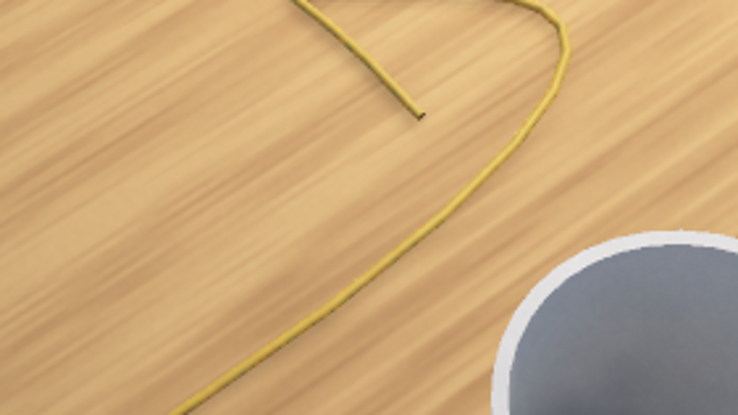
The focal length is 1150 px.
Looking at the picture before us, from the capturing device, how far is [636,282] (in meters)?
0.245

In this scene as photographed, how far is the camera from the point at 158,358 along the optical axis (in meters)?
0.310

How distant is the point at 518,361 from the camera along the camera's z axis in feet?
0.763

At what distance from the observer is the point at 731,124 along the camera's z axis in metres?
0.352

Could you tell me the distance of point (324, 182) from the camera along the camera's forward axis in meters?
0.339

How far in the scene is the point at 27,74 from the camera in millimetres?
355

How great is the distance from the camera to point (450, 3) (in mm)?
371

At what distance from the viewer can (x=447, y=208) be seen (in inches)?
13.09

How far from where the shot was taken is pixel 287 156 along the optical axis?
34.3cm
